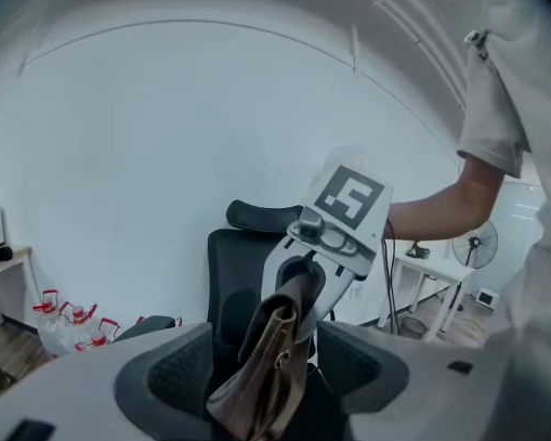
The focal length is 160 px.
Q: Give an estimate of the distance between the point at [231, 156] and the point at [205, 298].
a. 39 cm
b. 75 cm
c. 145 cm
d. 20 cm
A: b. 75 cm
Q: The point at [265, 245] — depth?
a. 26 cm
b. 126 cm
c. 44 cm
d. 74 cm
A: d. 74 cm
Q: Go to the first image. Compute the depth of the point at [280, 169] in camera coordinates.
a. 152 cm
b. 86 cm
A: b. 86 cm
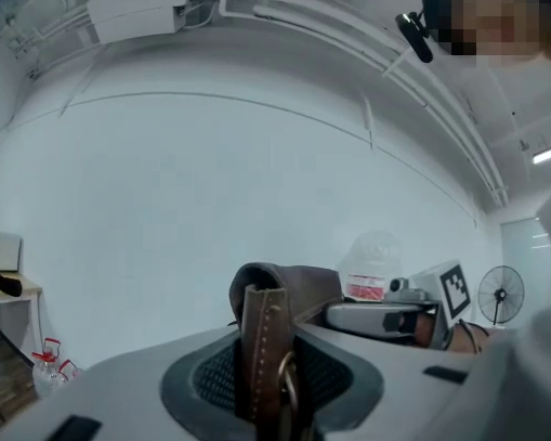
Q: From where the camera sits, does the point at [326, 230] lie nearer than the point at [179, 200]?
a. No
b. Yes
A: a. No
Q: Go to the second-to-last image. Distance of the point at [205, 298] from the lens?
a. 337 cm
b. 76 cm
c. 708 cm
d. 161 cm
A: b. 76 cm
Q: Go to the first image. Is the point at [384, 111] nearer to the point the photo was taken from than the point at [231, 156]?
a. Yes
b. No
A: b. No
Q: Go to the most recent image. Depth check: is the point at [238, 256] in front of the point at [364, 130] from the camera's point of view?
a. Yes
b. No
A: a. Yes
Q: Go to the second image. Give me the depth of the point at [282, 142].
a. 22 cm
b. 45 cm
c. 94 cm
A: c. 94 cm
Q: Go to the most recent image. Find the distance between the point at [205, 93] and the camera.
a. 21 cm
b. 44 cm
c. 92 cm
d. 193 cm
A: c. 92 cm
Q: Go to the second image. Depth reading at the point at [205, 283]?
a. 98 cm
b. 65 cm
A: b. 65 cm
